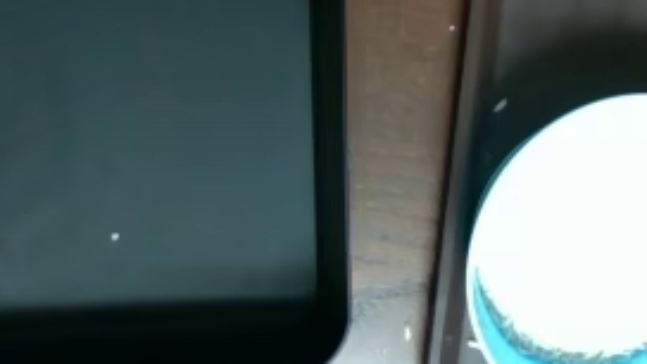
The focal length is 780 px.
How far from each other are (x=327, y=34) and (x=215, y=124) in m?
0.05

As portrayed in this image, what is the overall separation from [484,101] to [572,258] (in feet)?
0.23

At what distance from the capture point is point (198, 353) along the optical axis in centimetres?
29.0

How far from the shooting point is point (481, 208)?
0.802ft

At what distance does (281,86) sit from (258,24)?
0.075 ft

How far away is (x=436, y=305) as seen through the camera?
0.984 ft

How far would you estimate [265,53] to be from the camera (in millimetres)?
281

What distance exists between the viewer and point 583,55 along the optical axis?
0.932ft

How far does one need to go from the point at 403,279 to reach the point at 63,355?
4.96 inches

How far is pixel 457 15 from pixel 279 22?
6.5 cm

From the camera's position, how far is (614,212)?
11.11 inches

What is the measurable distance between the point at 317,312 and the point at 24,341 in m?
0.10

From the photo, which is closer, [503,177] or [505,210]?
[503,177]

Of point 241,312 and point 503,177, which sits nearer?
point 503,177

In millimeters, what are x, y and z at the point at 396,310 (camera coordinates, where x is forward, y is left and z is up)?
(302, -29, -50)

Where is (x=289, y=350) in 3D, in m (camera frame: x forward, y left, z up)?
(0.283, 0.011, -0.061)

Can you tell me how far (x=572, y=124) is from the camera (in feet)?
0.81

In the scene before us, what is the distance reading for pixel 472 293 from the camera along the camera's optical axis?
25.7 cm

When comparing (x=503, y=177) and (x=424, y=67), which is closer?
(x=503, y=177)

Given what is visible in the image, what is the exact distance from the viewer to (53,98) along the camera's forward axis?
0.28 m

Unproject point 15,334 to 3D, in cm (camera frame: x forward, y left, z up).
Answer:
(29.7, 10.8, -5.5)
